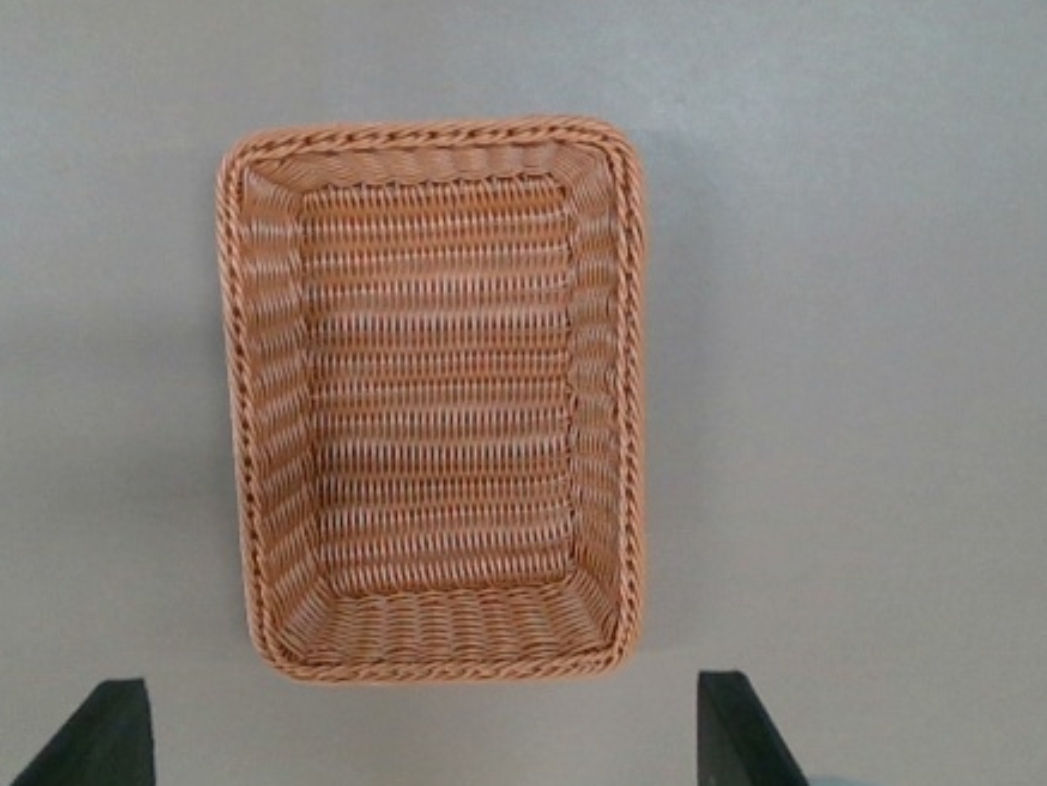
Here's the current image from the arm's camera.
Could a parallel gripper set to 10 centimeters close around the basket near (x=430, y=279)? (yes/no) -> no
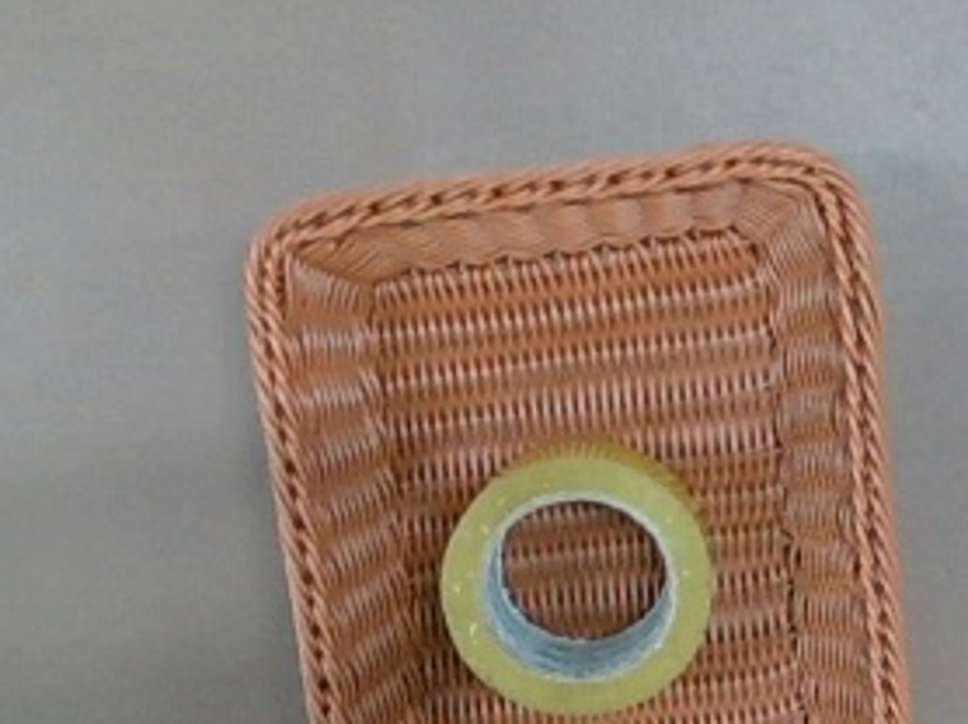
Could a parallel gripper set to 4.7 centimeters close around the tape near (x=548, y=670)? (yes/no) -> no
